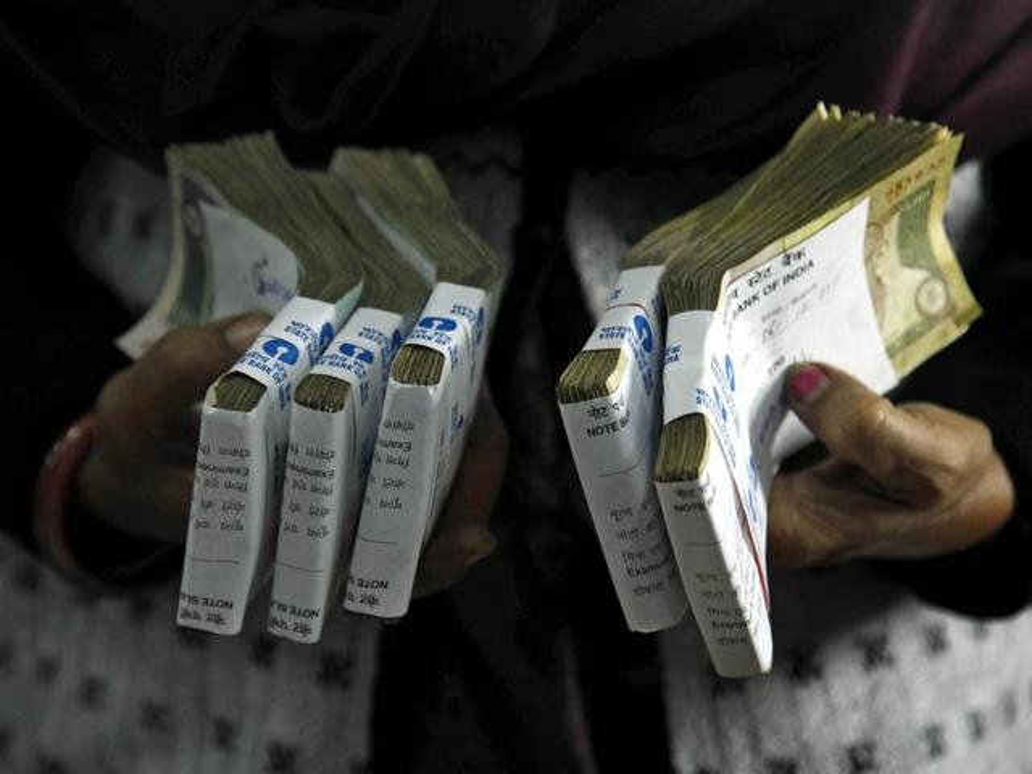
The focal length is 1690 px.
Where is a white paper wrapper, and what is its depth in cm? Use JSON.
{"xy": [753, 416], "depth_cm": 50.0}
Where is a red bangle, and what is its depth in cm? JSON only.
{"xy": [60, 497], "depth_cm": 59.1}
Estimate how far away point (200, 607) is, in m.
0.473
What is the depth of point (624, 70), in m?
0.550
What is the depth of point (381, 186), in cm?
53.4
